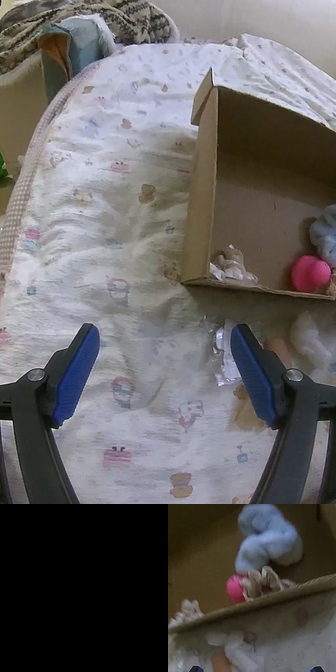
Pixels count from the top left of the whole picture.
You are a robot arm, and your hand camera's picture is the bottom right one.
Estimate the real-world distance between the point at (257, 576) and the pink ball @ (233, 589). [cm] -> 4.4 centimeters
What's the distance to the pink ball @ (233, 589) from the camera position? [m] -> 0.190 meters
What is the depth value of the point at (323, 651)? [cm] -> 14.1 centimeters
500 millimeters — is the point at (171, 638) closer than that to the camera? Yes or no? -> yes
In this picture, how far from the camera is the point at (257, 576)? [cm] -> 15.8 centimeters
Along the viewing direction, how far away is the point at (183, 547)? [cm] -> 30.0 centimeters
